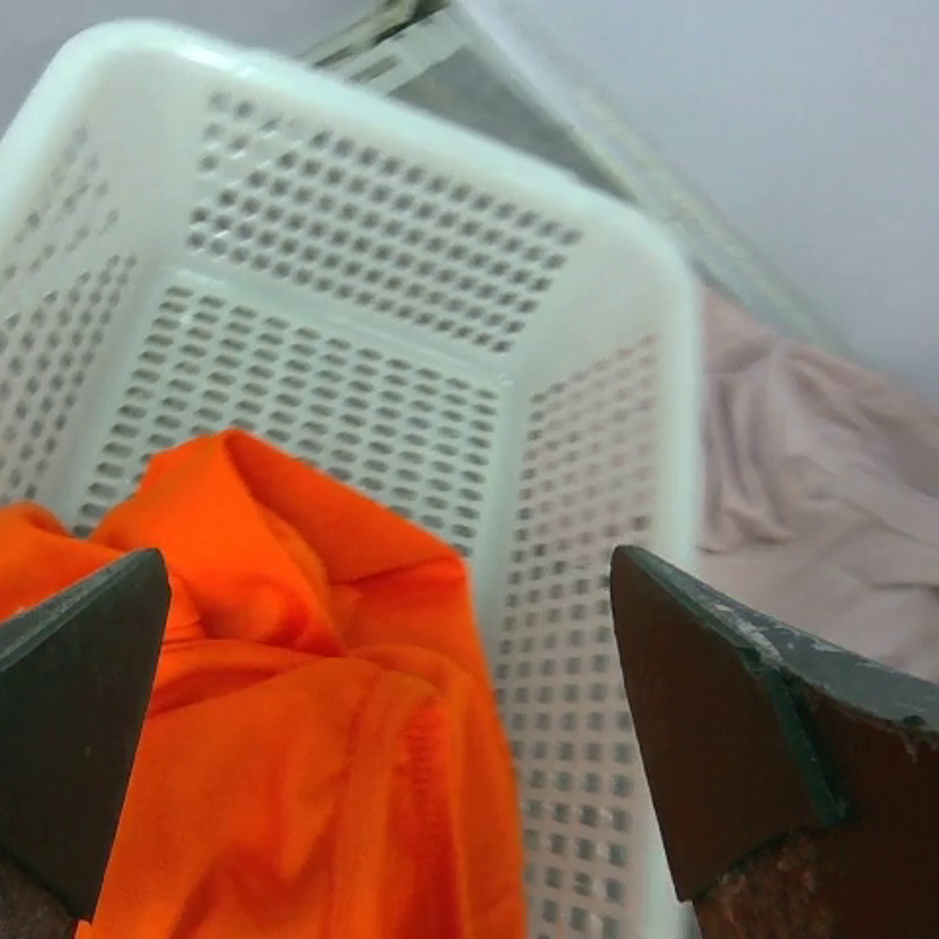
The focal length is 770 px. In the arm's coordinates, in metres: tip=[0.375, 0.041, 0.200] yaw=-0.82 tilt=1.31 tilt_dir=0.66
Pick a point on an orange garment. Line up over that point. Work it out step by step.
Orange garment: pixel (321, 791)
Where the gripper would land: (296, 646)
Error right in the picture ≈ 0.006 m
Error up in the picture ≈ -0.039 m
Picture right, in the arm's axes = (cos(yaw), sin(yaw)) = (cos(-0.82), sin(-0.82)) = (0.682, -0.731)
Picture up, in the arm's axes = (-sin(yaw), cos(yaw)) = (0.731, 0.682)
Move = error right × picture right + error up × picture up = 0.006 × (0.682, -0.731) + (-0.039) × (0.731, 0.682) = (-0.024, -0.031) m
Goal = tip + move = (0.375, 0.041) + (-0.024, -0.031) = (0.351, 0.010) m
Distance to move = √((-0.024)² + (-0.031)²) = 0.039 m
Lined up before moving (within 0.02 m)? 0.039 ≥ 0.02, so no
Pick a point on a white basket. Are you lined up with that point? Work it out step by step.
White basket: pixel (210, 235)
Where the gripper would land: (296, 646)
Error right in the picture ≈ -0.036 m
Error up in the picture ≈ 0.189 m
Picture right, in the arm's axes = (cos(yaw), sin(yaw)) = (cos(-0.82), sin(-0.82)) = (0.682, -0.731)
Picture up, in the arm's axes = (-sin(yaw), cos(yaw)) = (0.731, 0.682)
Move = error right × picture right + error up × picture up = -0.036 × (0.682, -0.731) + 0.189 × (0.731, 0.682) = (0.114, 0.155) m
Goal = tip + move = (0.375, 0.041) + (0.114, 0.155) = (0.489, 0.196) m
Distance to move = √(0.114² + 0.155²) = 0.192 m
Lined up (within 0.02 m)? 0.192 ≥ 0.02, so no
